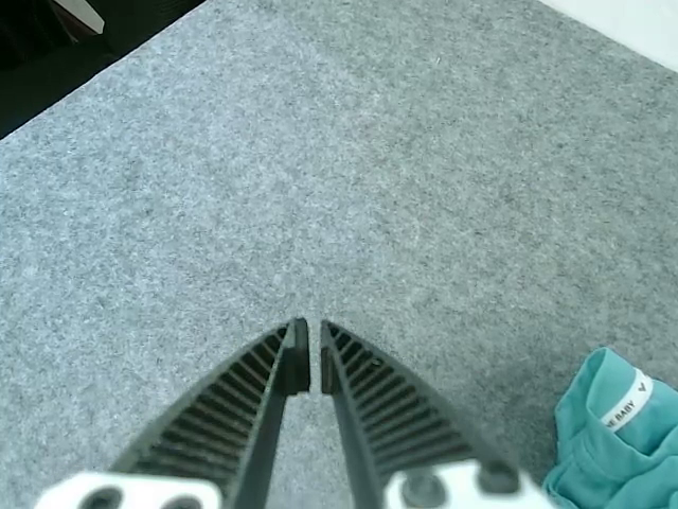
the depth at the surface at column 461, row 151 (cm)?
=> 35.7 centimetres
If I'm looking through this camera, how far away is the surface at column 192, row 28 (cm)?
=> 40.9 centimetres
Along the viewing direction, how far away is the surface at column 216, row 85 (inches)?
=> 15.1 inches
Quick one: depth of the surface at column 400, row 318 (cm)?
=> 30.4 centimetres
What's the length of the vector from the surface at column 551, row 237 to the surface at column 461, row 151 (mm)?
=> 90 millimetres
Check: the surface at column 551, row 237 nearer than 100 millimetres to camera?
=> no
